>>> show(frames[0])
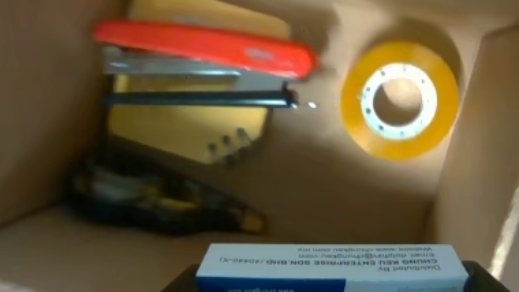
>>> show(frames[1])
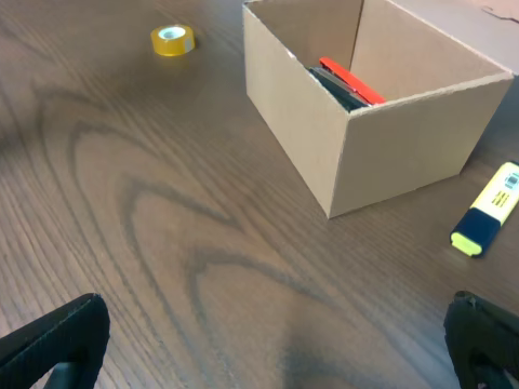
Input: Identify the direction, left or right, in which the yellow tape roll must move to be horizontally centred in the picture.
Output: right
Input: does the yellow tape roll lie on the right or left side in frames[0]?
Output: right
